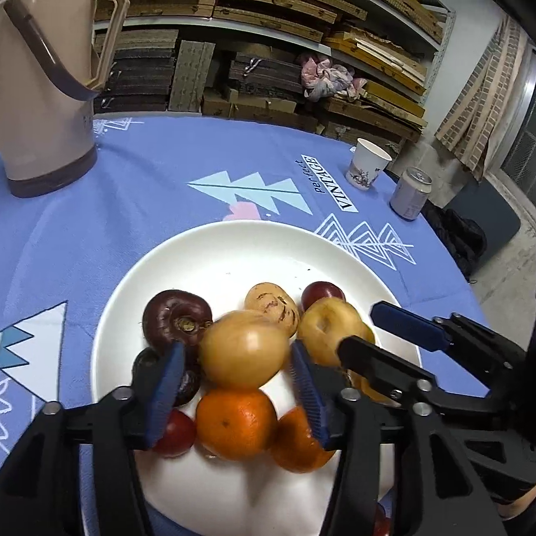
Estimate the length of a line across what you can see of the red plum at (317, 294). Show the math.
Real span ~ 3.3 cm
Endpoints: (300, 299), (339, 288)
Span in the image = sqrt((339 - 300)**2 + (299 - 288)**2) = 41 px
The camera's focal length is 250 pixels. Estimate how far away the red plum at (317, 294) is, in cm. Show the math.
Depth = focal length * real span / span in the image = 250 * 3.3 / 41 = 20.1 cm
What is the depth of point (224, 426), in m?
0.115
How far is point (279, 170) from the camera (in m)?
0.386
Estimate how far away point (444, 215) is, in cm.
86.5
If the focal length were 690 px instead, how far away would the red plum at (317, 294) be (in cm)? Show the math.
Depth = focal length * real span / span in the image = 690 * 3.3 / 41 = 55.5 cm
